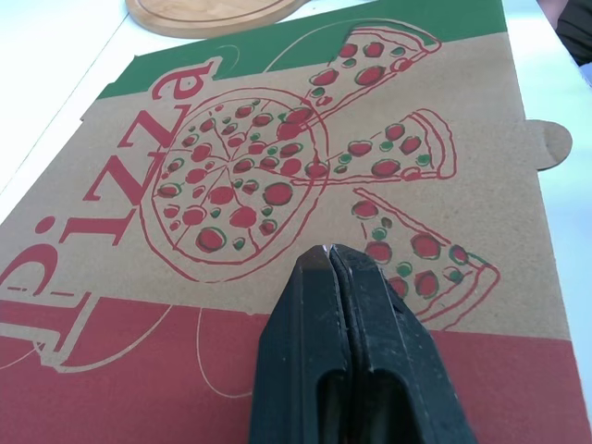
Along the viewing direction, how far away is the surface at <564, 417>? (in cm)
Roughly 6.8 centimeters.
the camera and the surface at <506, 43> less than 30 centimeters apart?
Yes.
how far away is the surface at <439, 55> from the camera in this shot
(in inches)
5.6 inches, roughly.
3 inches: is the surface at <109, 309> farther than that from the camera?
Yes.
